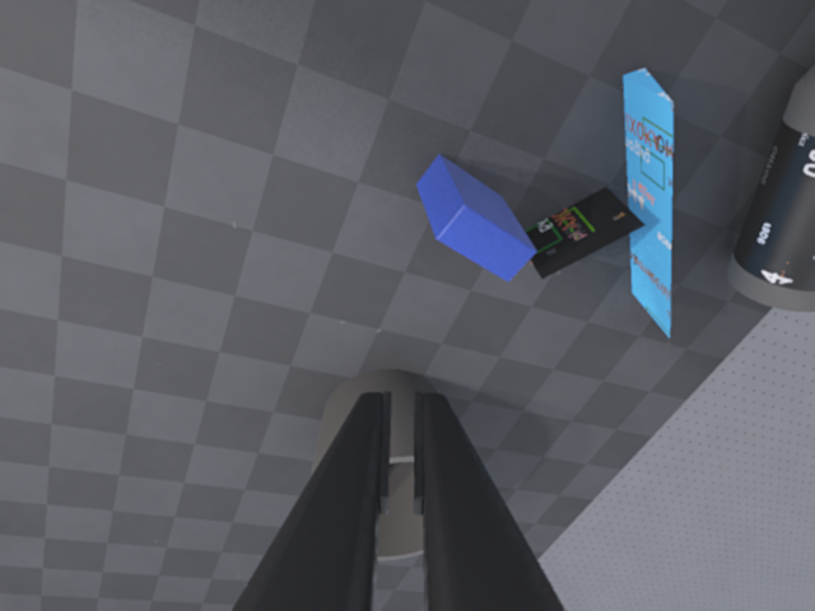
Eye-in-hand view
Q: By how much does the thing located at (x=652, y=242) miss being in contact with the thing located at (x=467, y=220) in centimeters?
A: 7.5
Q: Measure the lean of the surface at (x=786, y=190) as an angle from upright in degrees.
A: 14
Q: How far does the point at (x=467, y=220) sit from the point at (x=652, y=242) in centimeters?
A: 13.2
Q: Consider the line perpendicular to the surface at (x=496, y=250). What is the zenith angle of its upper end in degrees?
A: 0
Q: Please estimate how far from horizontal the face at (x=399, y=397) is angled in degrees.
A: 81
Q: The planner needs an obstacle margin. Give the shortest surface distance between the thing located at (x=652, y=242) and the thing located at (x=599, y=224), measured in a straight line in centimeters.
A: 1.0
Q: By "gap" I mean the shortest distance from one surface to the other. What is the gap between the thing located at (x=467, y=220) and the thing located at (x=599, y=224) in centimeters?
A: 2.6
